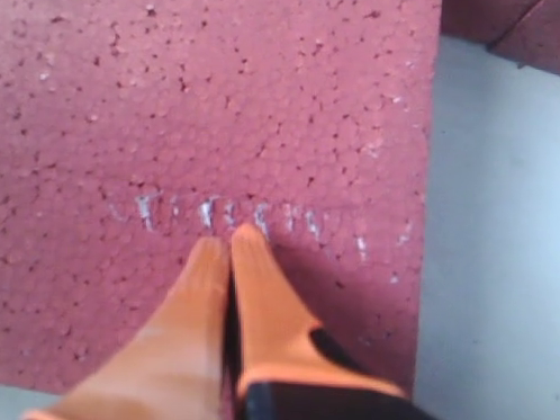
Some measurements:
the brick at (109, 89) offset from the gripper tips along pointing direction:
2.6 centimeters
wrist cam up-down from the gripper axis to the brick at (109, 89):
3.5 centimeters up
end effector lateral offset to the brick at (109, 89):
2.9 centimeters to the left
